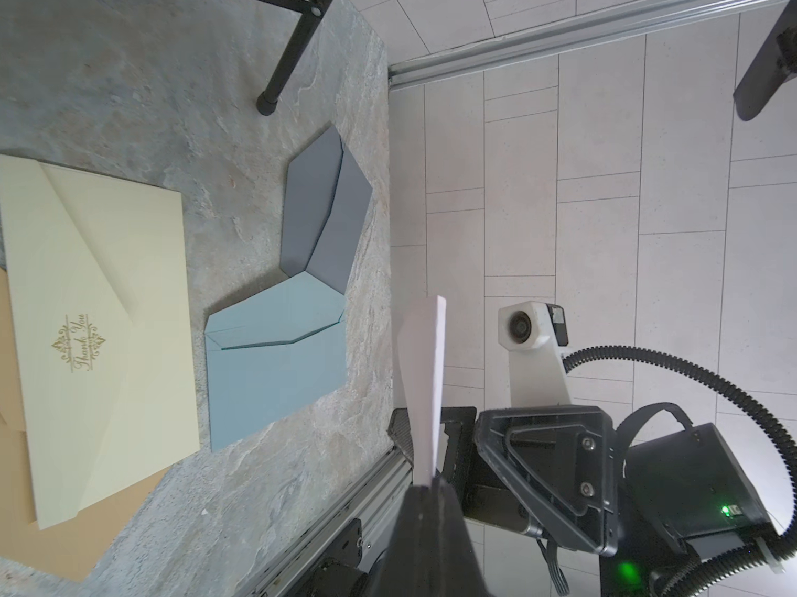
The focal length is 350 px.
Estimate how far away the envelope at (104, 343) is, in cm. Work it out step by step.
Actual size: about 22.1 cm
Edge pixels: (86, 172), (121, 489)
Size in pixels = sqrt((121 - 86)^2 + (489 - 172)^2) = 319 px
Distance = focal length * actual size / size in pixels = 350 * 22.1 / 319 = 24.2 cm
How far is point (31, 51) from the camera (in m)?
0.221
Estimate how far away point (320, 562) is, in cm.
46.6
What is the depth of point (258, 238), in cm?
38.5
